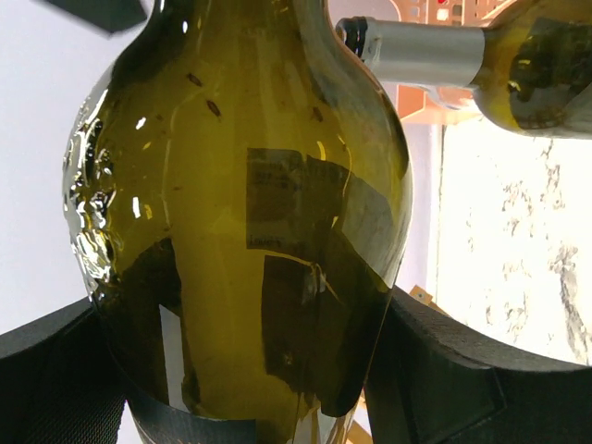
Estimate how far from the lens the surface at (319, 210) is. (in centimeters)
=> about 6.8 centimeters
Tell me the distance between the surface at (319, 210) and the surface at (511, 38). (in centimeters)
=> about 18.1 centimeters
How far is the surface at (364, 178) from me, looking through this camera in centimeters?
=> about 7.1 centimeters
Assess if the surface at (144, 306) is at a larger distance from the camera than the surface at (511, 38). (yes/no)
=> no
